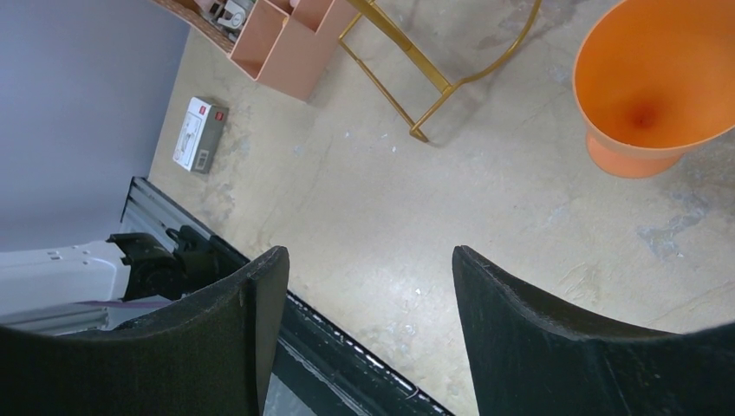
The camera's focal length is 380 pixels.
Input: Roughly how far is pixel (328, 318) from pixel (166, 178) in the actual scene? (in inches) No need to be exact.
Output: 17
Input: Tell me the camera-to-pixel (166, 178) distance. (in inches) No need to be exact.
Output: 27
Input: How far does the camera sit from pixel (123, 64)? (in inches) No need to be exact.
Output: 25
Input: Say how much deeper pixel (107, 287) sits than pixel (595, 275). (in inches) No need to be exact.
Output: 4
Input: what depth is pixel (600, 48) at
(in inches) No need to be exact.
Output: 8
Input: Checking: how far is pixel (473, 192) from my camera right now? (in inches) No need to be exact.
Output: 15
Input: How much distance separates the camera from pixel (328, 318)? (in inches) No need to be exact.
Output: 19
